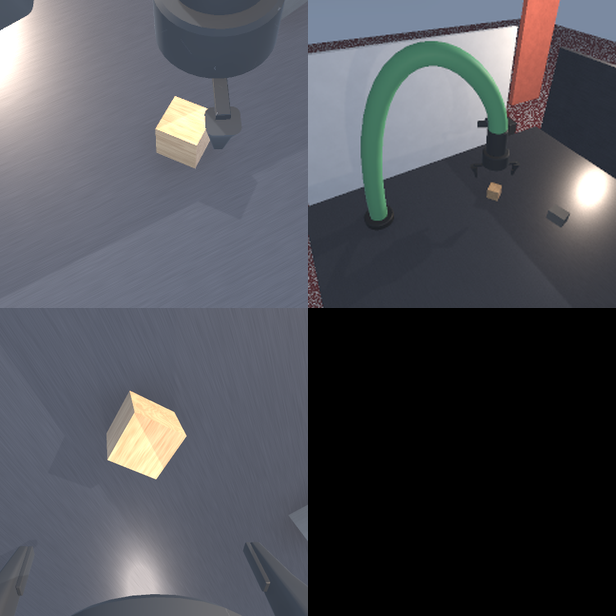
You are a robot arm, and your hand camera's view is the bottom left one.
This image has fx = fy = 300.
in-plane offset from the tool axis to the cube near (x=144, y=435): 7 mm right, 30 mm up
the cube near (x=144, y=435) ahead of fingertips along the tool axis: 70 mm
